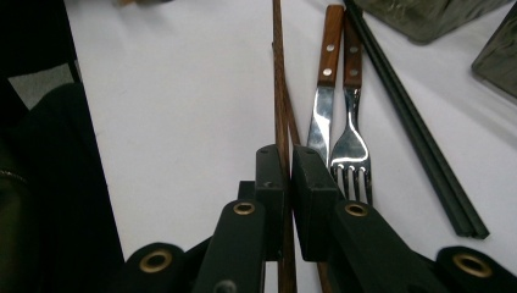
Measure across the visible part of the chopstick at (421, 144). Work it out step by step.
Actual span ≈ 15.0 cm
Opposite edges: (363, 44), (475, 237)
Apparent span = √((475 − 363)² + (237 − 44)²) = 223 px
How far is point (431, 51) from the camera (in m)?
0.209
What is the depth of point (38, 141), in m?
0.288
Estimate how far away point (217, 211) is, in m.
0.158
